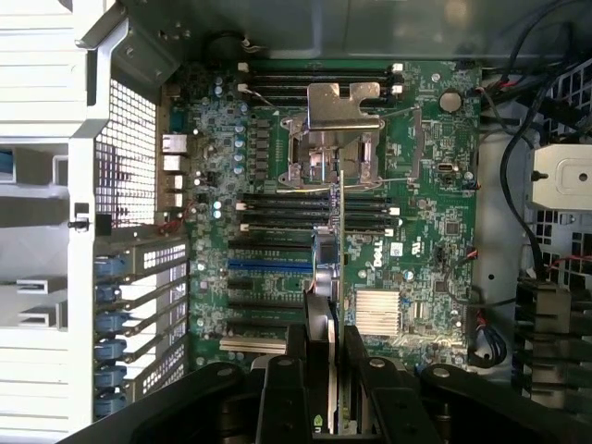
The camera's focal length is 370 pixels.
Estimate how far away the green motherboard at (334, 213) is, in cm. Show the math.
Actual span ≈ 27.6 cm
Edges: (196, 214), (474, 213)
Span in pixels = √((474 − 196)² + (214 − 213)²) = 278 px
Distance from the camera = focal length × actual span ÷ span in pixels = 370 × 27.6 ÷ 278 = 36.7 cm
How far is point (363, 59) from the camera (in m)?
0.350
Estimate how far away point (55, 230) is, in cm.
40.2
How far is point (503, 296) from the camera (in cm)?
36.4
